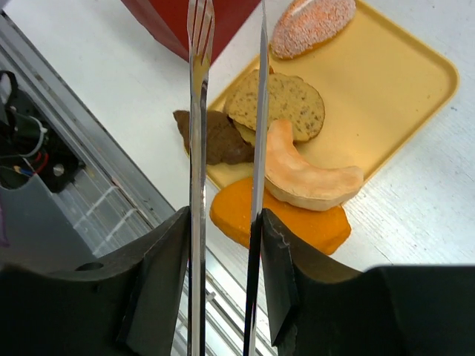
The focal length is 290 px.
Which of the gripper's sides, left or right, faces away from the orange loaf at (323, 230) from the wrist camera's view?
left
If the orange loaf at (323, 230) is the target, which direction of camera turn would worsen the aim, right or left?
left
